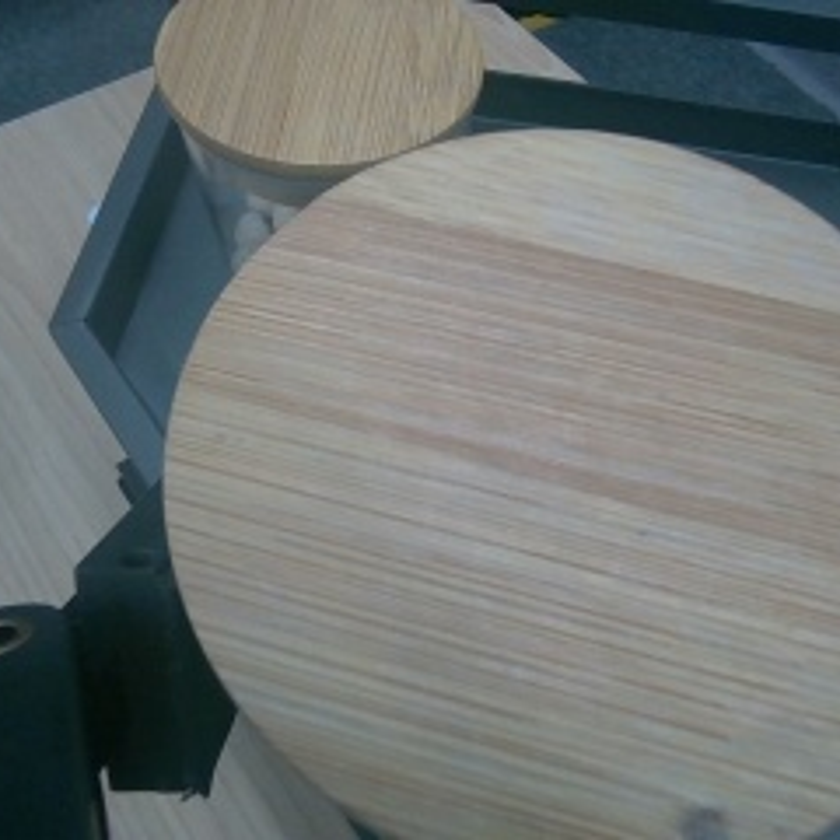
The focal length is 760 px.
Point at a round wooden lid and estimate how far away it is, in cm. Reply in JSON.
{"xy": [309, 85], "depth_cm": 14.6}
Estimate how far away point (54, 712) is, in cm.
6.0
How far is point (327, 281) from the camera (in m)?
0.068
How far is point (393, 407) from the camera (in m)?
0.064
